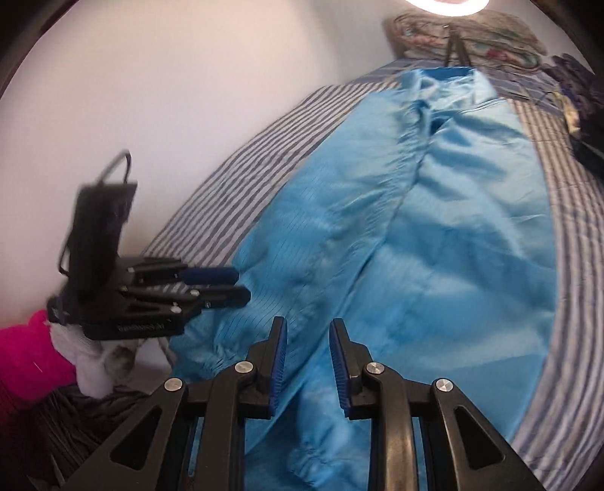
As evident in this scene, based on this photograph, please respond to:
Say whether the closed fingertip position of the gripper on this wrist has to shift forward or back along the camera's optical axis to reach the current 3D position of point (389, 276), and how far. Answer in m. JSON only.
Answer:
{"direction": "forward", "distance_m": 0.048}

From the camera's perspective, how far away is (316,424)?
12.7cm

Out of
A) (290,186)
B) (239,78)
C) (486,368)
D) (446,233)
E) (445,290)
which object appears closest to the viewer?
(486,368)

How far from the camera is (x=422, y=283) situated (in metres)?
0.164

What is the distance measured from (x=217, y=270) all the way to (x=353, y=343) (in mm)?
162

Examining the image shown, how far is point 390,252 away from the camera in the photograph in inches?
7.43

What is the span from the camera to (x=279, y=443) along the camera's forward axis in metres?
0.127

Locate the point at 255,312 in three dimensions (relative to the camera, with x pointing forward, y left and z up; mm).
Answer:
(205, 42, -47)

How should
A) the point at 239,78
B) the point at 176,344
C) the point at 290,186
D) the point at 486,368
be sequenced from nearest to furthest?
the point at 486,368, the point at 176,344, the point at 290,186, the point at 239,78

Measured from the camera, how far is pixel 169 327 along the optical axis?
13.1cm

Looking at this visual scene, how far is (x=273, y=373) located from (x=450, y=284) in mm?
148

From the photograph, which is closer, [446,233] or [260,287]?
[446,233]

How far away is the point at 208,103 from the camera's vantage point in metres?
0.398

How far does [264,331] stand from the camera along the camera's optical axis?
0.192 meters

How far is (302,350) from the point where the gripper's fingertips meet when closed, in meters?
0.046

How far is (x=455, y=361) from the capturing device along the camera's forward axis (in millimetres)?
123

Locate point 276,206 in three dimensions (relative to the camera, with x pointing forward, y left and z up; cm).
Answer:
(28.5, 3.2, 6.9)

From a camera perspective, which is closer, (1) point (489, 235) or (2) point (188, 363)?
(1) point (489, 235)

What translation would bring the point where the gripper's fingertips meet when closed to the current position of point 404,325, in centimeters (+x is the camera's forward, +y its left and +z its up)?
(2.3, -7.3, -0.9)

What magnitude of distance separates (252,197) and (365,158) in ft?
0.553

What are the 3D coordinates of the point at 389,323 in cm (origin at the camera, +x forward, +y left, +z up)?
(15.8, -6.4, -4.5)

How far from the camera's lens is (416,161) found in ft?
0.762

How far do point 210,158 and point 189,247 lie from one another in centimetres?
25.0

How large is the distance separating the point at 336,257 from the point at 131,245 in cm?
43.6

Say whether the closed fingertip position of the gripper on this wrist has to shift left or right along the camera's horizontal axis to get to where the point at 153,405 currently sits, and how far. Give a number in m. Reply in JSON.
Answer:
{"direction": "left", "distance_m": 0.049}

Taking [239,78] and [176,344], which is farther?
[239,78]

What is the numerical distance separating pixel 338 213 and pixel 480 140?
238 mm
